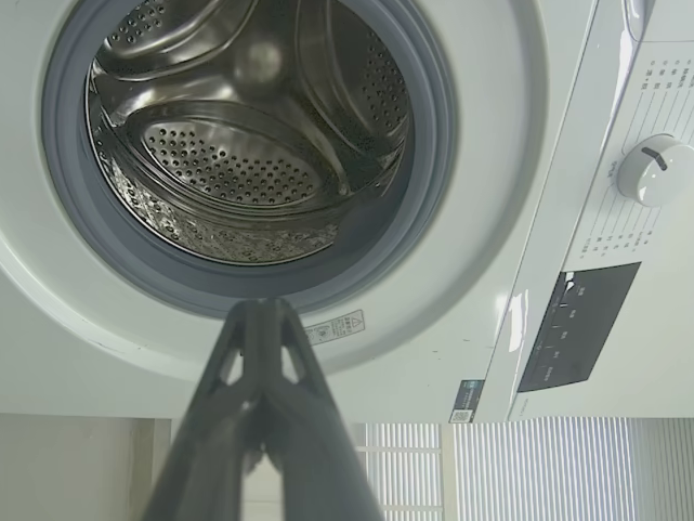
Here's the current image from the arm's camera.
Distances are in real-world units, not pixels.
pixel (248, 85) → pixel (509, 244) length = 26.5 cm
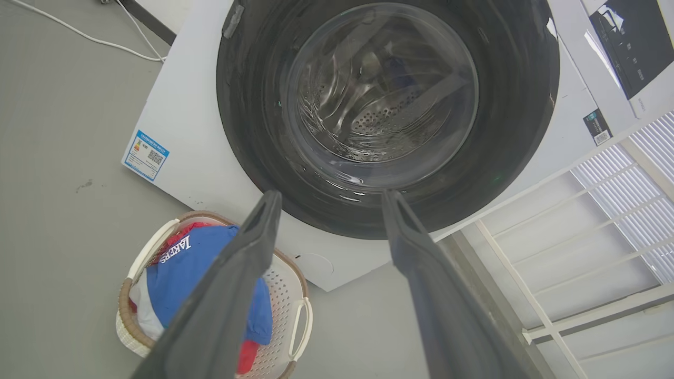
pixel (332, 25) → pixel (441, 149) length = 26.6 cm
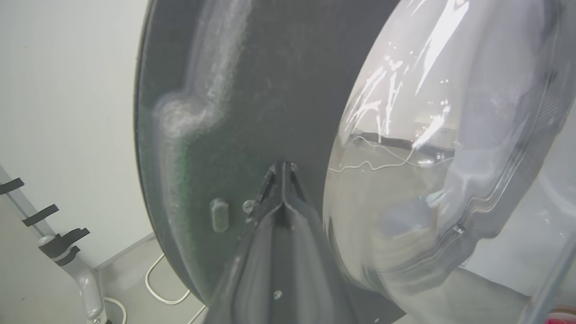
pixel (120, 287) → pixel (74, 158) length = 41.5 cm
